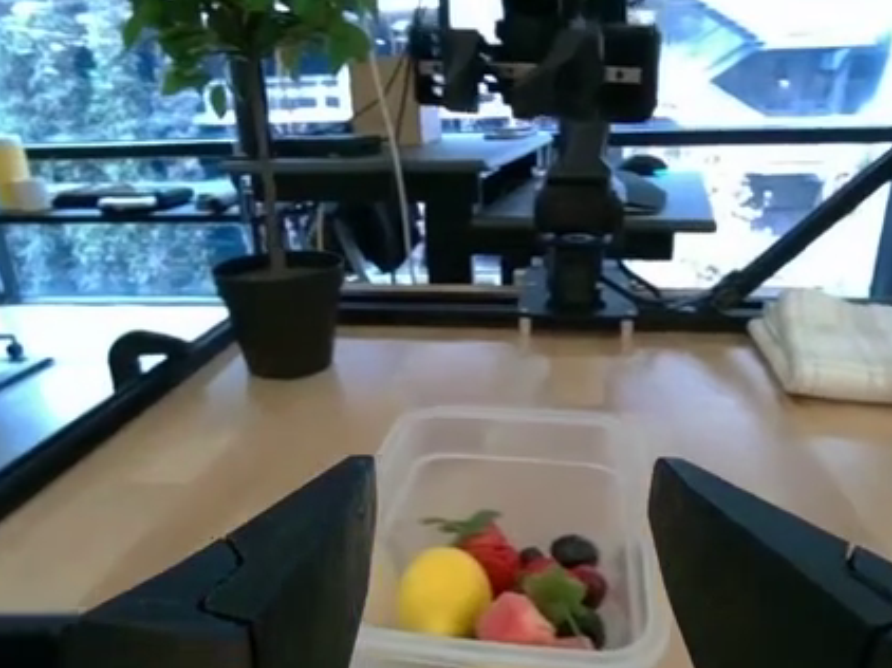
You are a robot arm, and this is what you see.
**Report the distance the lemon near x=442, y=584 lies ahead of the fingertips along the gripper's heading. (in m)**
0.150

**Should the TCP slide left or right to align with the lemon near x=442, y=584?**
left

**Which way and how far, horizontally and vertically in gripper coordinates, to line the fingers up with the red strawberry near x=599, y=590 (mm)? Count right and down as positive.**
(51, 138)

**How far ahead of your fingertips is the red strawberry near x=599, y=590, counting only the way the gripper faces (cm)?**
15.0

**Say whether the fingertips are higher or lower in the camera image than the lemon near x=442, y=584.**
higher

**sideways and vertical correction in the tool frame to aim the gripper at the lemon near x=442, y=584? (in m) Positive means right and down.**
(-0.017, 0.134)

